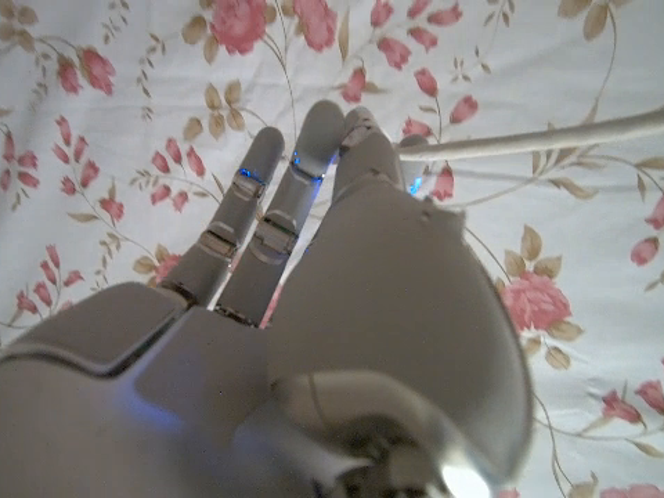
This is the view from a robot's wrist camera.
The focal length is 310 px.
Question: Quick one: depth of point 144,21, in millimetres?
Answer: 261mm

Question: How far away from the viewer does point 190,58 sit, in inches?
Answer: 10.4in

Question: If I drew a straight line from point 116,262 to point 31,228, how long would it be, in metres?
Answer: 0.103m

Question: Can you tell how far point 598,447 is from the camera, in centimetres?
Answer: 29.5cm

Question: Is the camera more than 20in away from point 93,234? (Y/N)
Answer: N

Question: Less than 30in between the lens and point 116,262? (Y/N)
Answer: Y

